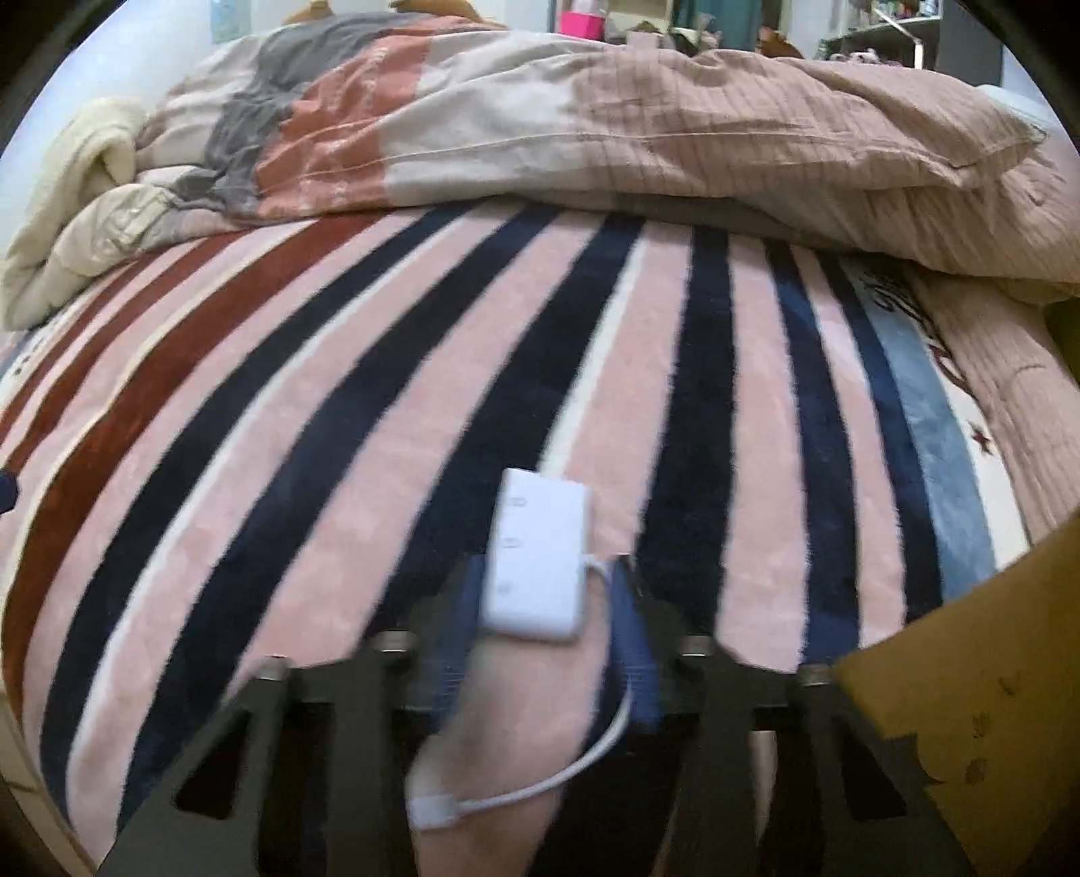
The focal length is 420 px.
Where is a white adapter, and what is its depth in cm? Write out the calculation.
Location: (534, 583)
Opposite edges: (488, 549), (585, 562)
Apparent size = sqrt((585 - 488)^2 + (562 - 549)^2) = 98 px
True size ≈ 2.9 cm
Depth = focal length * true size / apparent size = 420 * 2.9 / 98 = 12.4 cm
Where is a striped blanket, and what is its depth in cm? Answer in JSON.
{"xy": [260, 436], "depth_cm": 15.0}
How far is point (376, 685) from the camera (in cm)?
6.5
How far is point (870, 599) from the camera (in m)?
0.119
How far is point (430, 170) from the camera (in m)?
0.262
